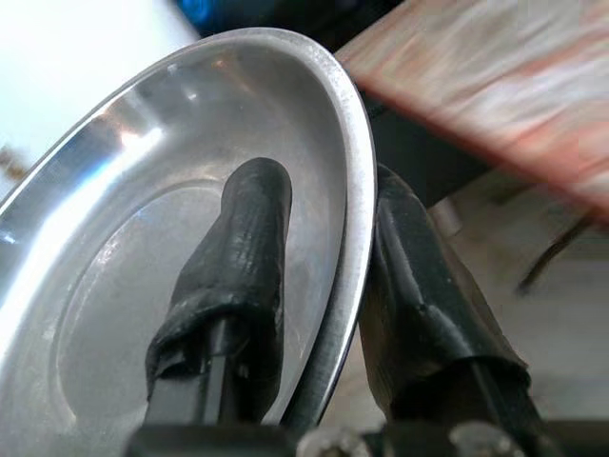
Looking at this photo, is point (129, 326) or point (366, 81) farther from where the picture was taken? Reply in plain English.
Point (366, 81), it's more distant.
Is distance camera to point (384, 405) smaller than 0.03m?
no
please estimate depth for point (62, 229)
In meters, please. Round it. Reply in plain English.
The depth is 0.19m.
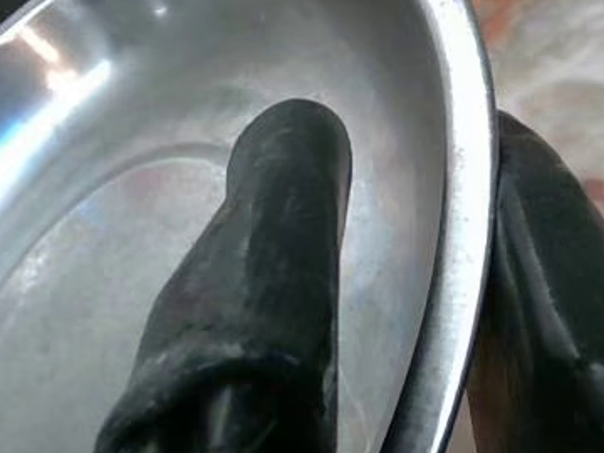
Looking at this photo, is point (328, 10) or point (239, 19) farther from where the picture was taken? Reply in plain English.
Point (239, 19), it's more distant.
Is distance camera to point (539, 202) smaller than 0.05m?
no
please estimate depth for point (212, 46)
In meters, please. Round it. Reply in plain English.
The depth is 0.17m.
